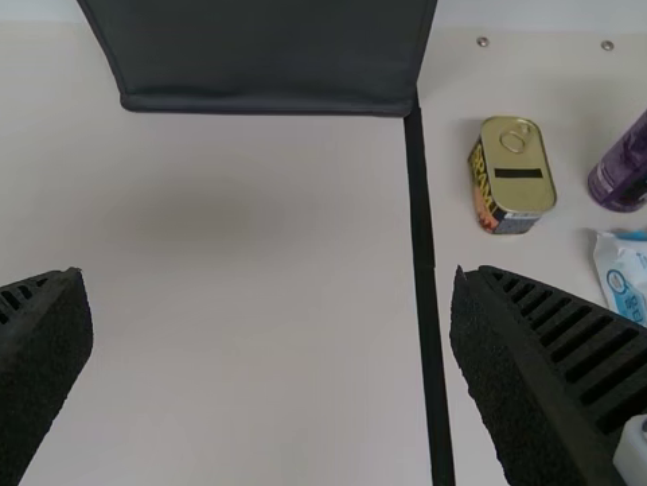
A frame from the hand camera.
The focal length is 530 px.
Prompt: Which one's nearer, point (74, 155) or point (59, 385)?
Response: Point (59, 385).

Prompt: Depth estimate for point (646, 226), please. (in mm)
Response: 503 mm.

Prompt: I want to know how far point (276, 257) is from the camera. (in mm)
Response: 473 mm.

